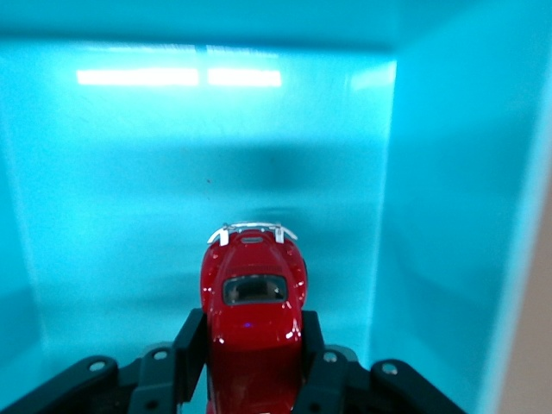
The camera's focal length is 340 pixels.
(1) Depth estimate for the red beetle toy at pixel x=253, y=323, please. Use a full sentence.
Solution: The red beetle toy at pixel x=253, y=323 has a depth from the camera of 11.9 centimeters.
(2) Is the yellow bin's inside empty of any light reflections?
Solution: No, the bin is blue and has reflections
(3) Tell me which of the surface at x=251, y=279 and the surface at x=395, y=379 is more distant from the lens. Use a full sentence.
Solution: Looking at the surface at x=251, y=279 and the surface at x=395, y=379, the one further back is the surface at x=251, y=279.
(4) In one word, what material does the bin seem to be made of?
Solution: Plastic
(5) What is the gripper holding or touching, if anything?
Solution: A red toy car
